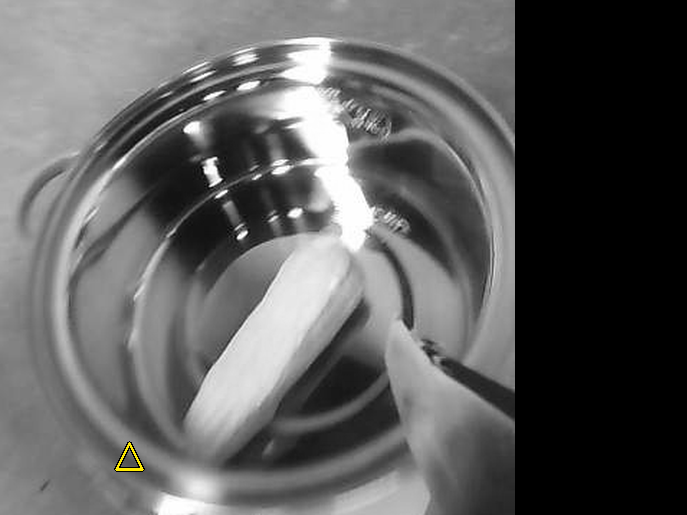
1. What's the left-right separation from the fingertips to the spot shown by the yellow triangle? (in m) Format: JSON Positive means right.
{"right_m": -0.017}
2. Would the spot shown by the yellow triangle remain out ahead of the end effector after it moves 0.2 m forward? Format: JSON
{"result": false}
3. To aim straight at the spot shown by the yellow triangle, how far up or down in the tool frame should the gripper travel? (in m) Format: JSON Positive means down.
{"down_m": 0.116}
